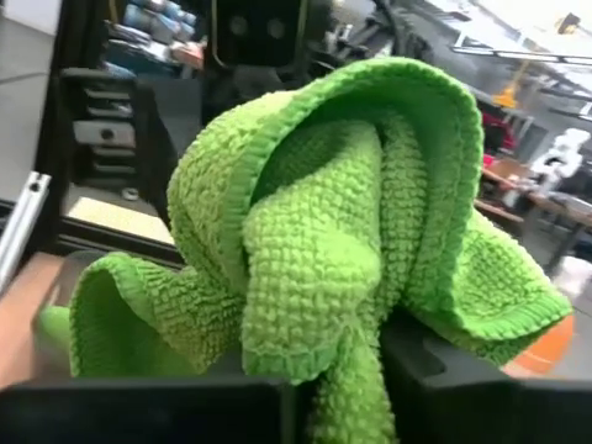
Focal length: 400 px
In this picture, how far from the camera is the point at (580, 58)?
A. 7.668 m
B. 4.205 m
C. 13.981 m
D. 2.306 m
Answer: B
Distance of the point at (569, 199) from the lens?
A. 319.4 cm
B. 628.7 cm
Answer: A
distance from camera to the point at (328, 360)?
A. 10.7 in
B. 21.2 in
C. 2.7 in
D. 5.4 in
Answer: C
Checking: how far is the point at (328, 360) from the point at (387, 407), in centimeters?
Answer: 1.3 cm.
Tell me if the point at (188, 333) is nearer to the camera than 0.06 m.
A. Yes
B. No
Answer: B
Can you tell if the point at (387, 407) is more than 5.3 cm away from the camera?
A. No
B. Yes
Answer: B
